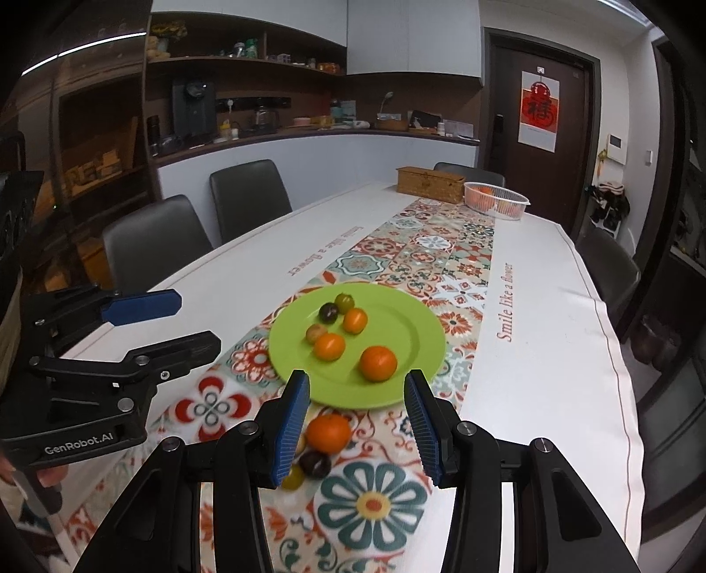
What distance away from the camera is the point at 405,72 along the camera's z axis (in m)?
1.39

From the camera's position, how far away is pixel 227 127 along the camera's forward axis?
120.5cm

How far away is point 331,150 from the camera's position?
160.0cm

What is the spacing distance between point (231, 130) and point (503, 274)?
5.195 ft

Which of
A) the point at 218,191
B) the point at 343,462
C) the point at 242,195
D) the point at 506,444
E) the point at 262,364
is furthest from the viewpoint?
the point at 242,195

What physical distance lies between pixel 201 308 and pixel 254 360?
0.17m

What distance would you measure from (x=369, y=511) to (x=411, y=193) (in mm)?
1036

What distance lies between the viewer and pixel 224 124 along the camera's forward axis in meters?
1.20

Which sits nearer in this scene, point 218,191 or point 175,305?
point 175,305

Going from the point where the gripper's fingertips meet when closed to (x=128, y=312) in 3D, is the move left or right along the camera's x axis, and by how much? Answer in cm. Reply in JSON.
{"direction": "left", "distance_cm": 14.3}

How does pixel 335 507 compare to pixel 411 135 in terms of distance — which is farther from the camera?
pixel 411 135

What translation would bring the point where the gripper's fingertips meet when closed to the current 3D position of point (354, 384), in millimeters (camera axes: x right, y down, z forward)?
(-4, 53, 162)

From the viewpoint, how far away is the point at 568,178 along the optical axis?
1.57 metres

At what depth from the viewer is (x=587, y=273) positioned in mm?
533

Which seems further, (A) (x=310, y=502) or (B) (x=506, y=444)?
(A) (x=310, y=502)

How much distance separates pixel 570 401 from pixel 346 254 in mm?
482

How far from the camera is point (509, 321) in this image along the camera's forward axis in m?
0.39

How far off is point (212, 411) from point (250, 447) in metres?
0.24

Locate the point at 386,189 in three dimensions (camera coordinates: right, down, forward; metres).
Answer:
(0.124, -0.481, 1.072)

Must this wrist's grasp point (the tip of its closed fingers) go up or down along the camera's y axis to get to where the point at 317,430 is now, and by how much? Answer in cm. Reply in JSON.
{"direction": "down", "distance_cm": 7.5}

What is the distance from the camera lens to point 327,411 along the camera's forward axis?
269mm

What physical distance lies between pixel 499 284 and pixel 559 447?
1.102ft

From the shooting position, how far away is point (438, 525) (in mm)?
167

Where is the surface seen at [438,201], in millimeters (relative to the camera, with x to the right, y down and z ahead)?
(306, -382, 940)

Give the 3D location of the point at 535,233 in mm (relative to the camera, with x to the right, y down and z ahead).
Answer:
(593, -231, 742)

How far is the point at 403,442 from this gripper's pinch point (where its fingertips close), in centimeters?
15.5

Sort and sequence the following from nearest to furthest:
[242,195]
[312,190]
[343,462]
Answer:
[343,462] < [242,195] < [312,190]
